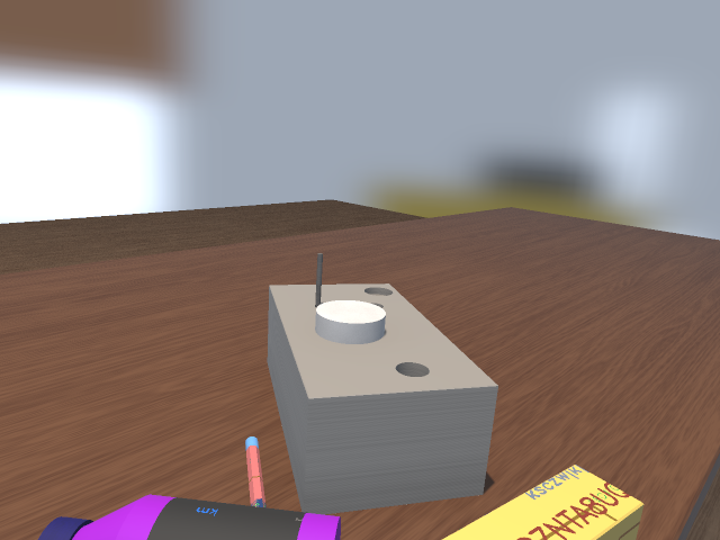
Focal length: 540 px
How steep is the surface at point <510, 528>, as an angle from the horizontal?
~0 deg
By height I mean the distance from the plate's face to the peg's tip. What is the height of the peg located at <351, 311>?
~1.5 centimeters
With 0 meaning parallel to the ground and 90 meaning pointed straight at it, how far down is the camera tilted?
~15 deg
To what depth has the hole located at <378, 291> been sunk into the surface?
~0.7 centimeters
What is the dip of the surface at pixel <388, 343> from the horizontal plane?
~0 deg
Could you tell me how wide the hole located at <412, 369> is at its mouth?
~2.1 centimeters
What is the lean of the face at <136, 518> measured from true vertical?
~82 deg
